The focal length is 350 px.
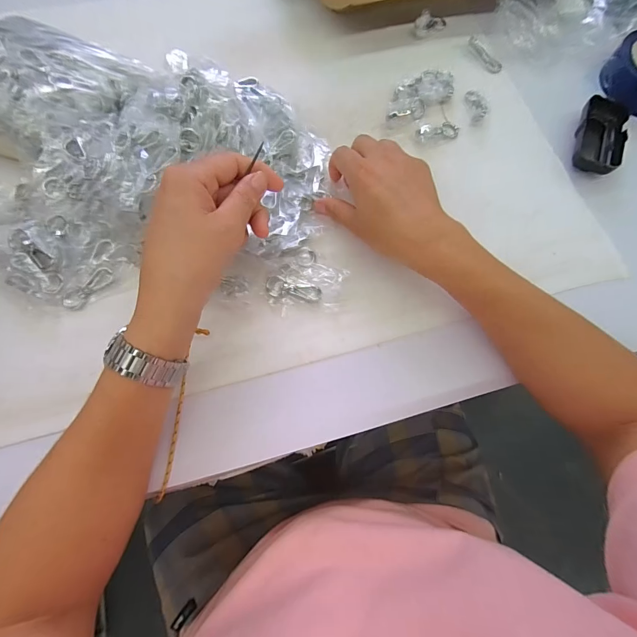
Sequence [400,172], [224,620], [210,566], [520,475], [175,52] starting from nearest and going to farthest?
[224,620], [400,172], [210,566], [175,52], [520,475]

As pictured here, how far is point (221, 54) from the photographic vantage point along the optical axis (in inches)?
19.12

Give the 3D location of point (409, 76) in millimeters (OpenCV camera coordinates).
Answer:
(119, -317, 462)

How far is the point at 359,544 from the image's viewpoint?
1.017 ft

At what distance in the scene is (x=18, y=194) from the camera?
0.393 m

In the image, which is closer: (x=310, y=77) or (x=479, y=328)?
(x=479, y=328)

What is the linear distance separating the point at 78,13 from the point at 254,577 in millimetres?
720

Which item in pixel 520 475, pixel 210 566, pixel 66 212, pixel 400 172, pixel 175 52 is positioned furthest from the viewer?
pixel 520 475

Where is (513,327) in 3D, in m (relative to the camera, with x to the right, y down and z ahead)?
(0.180, 0.008, 0.327)

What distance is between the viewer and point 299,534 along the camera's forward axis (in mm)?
345

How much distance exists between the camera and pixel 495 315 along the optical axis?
12.89 inches

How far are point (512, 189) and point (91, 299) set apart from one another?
0.488 metres

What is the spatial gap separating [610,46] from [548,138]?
18.5cm

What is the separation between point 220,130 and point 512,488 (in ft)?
3.975

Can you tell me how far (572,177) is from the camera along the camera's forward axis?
1.408 ft

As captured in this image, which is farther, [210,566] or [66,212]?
[210,566]

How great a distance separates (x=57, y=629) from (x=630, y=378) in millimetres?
474

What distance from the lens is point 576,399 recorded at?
317 millimetres

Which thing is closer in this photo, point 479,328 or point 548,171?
point 479,328

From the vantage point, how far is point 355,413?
34.5 cm

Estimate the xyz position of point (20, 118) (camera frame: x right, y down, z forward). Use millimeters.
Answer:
(-309, -207, 366)

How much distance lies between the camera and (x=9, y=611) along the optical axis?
0.223m

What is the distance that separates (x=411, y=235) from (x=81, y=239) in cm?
33.4
